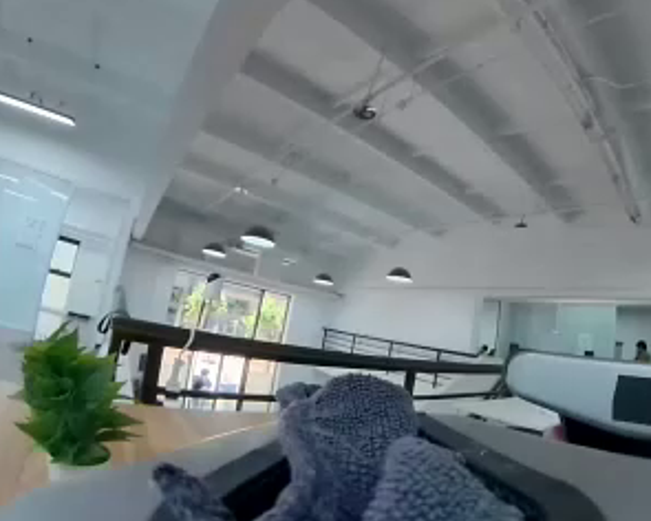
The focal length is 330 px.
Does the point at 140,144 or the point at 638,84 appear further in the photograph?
the point at 140,144

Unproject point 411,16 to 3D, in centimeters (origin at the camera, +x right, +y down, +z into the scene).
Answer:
(67.6, -206.2, 236.5)

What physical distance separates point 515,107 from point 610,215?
3.56 metres

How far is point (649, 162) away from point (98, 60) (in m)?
7.22

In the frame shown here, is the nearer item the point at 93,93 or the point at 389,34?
the point at 389,34

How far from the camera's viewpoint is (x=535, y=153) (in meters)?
3.73

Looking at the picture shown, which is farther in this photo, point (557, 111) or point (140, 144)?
point (140, 144)

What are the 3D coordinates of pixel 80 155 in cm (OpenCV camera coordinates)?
(-377.4, -156.8, 448.3)

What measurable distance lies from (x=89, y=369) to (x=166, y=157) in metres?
2.55

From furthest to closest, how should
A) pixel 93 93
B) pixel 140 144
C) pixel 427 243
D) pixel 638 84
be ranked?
pixel 427 243 → pixel 140 144 → pixel 93 93 → pixel 638 84

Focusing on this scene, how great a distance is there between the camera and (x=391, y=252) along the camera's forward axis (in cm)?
723.8

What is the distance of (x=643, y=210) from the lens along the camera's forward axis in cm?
390.0

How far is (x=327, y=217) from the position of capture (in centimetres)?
672.7

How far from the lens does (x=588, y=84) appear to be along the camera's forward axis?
2.28 meters

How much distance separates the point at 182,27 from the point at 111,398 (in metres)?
3.81

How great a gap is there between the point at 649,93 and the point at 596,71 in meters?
0.71

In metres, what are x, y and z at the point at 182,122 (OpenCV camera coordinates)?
(-0.933, -0.876, 2.002)

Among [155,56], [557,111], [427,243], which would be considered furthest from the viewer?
[427,243]

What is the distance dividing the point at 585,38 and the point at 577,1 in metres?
0.36

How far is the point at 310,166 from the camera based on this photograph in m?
5.32

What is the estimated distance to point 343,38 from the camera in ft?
9.27

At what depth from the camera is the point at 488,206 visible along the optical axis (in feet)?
18.46

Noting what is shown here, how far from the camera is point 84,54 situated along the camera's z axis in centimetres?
346.1
